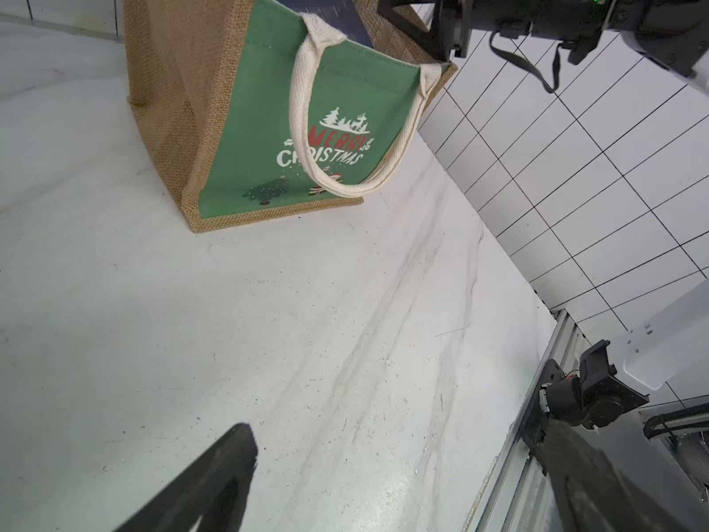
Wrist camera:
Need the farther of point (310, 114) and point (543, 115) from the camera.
Point (543, 115) is further.
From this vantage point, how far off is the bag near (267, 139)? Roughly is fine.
0.28 metres from the camera.
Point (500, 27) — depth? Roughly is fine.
Close to 0.25 metres.
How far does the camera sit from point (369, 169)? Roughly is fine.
0.40 metres from the camera.
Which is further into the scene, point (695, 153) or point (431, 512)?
Point (695, 153) lies farther out.
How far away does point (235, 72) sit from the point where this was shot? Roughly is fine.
Close to 0.21 metres.
